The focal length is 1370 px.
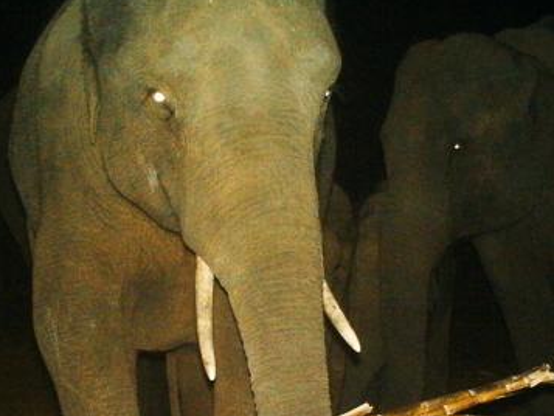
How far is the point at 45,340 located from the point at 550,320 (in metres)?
4.26

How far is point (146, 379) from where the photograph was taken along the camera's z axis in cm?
874

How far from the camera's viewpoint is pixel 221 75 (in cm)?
452

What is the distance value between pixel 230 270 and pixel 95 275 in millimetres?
1288

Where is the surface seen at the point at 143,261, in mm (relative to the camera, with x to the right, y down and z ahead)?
(-547, 219, 5590)

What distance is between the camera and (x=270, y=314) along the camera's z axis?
13.8ft

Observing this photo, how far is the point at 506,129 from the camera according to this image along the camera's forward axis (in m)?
8.72

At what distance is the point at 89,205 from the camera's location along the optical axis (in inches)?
214

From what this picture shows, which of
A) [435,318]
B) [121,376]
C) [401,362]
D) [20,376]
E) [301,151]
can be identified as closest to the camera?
[301,151]

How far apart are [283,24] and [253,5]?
0.12 meters

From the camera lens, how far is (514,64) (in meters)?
8.94

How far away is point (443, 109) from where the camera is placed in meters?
8.71

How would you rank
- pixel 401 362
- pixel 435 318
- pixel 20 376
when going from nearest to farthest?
1. pixel 401 362
2. pixel 435 318
3. pixel 20 376

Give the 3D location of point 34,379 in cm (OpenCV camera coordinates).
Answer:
(-226, 160, 1261)

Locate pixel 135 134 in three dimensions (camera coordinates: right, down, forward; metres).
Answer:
(-0.51, -0.26, 4.91)

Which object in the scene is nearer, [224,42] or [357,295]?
[224,42]

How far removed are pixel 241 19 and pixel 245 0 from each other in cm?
10

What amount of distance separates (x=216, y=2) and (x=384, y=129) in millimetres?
4155

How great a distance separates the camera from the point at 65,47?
19.1 ft

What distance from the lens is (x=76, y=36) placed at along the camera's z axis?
226 inches

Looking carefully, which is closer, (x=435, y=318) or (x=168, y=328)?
(x=168, y=328)

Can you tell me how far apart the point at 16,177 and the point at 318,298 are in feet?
8.85

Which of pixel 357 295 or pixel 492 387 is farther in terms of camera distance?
pixel 357 295
